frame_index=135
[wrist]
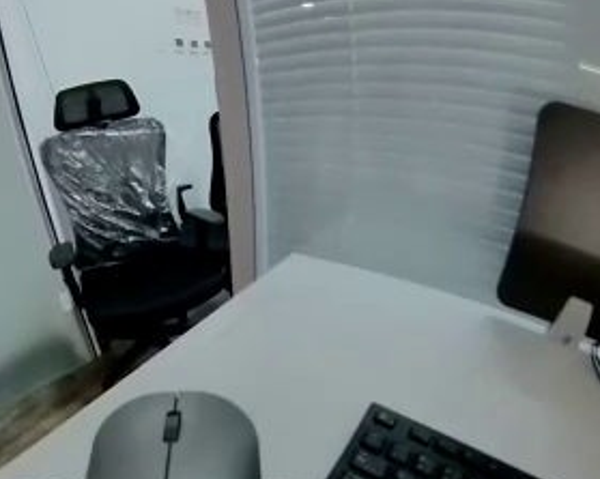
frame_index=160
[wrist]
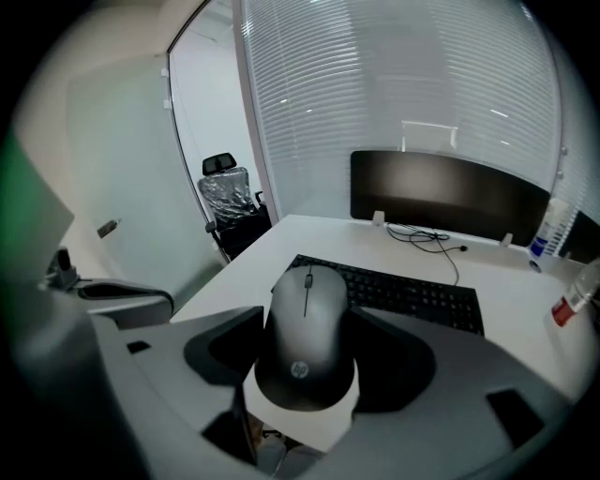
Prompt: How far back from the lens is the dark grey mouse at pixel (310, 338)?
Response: about 74 mm

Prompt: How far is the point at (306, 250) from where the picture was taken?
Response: about 426 mm

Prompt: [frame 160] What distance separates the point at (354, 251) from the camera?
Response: about 388 mm

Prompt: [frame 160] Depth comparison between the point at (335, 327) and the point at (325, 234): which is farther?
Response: the point at (325, 234)

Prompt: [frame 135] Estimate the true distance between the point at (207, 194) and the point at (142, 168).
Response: about 916 mm

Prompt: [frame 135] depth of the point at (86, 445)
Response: about 185 mm

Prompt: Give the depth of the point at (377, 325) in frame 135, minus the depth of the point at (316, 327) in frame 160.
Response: 311 mm

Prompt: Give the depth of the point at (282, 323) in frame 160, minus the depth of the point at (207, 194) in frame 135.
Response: -2089 mm

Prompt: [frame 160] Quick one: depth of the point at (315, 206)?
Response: about 606 mm

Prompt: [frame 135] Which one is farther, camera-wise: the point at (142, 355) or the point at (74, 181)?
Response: the point at (142, 355)

